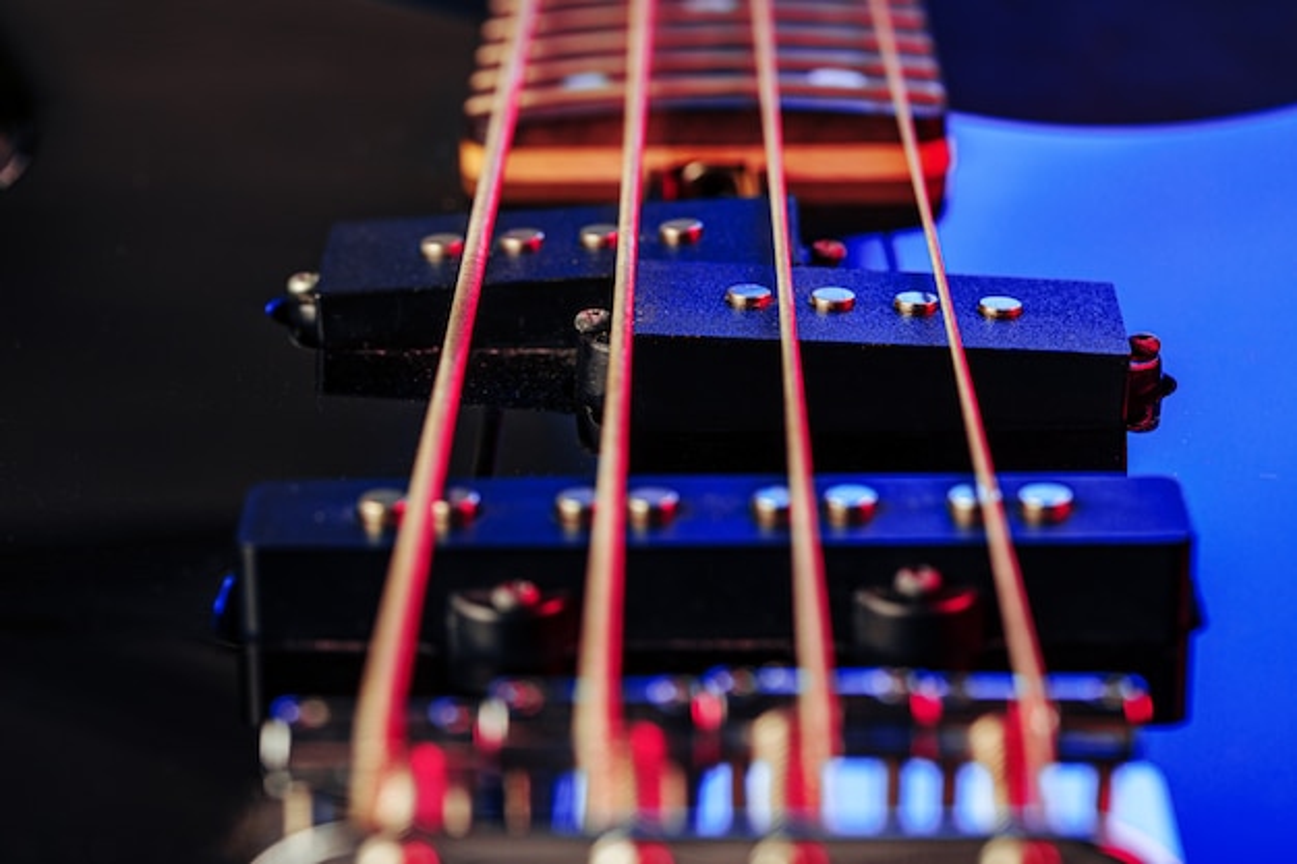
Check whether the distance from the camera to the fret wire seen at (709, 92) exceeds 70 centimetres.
no
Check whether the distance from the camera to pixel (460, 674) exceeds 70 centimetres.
no
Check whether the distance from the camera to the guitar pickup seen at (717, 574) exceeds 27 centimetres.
yes
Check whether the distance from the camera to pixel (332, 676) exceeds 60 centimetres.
no
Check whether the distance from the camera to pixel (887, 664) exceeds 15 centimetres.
yes
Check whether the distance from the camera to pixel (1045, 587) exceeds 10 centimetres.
yes
